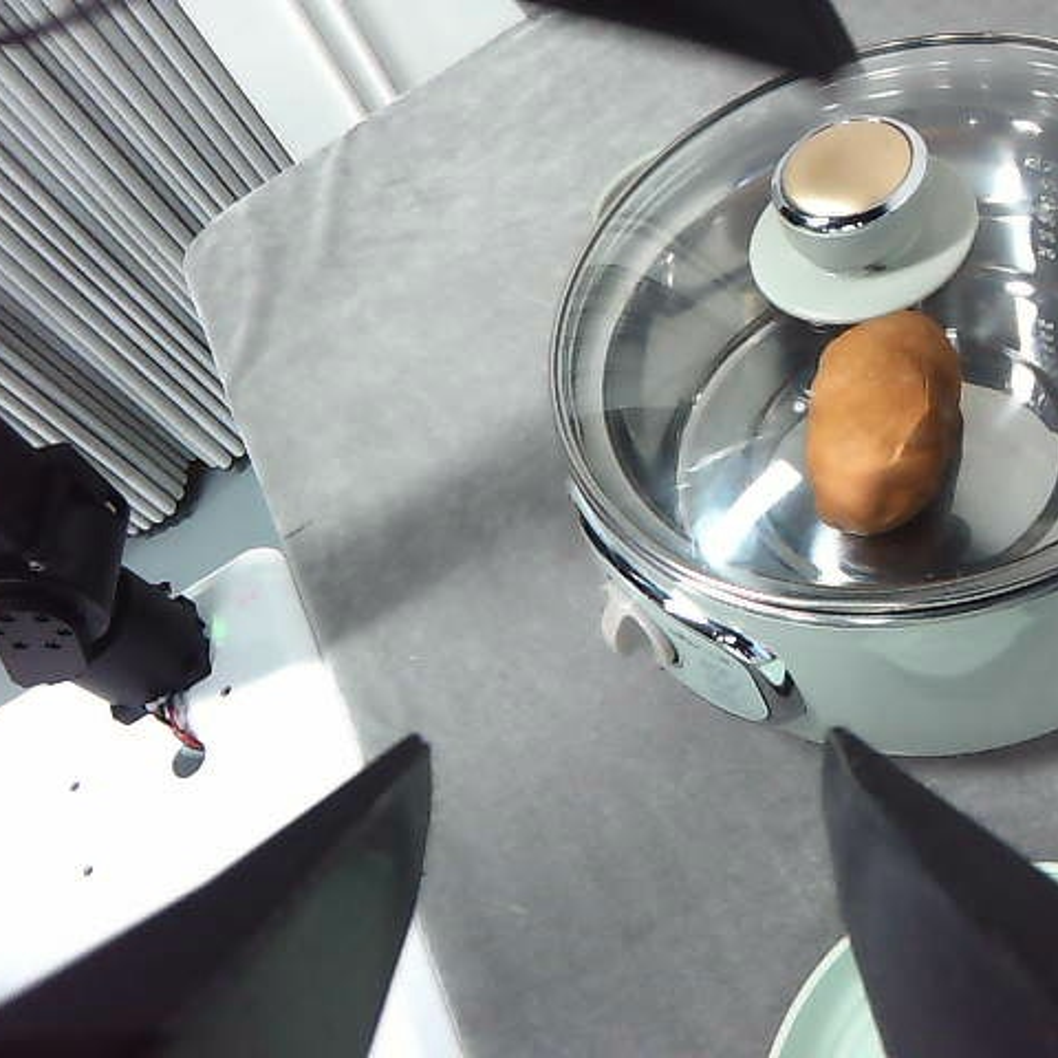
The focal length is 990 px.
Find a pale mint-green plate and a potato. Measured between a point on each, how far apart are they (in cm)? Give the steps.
Pale mint-green plate: at (827, 1023), depth ≈ 34.5 cm
Potato: at (884, 395), depth ≈ 36.3 cm
Offset across the image ≈ 22.0 cm
Depth offset = 36.3 − 34.5 = 1.8 cm
Total distance = √(offset across the image² + depth offset²) = √(22.0² + 1.8²) = 22.1 cm
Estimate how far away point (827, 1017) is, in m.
0.345
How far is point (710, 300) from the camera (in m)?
0.439
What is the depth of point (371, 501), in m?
0.560
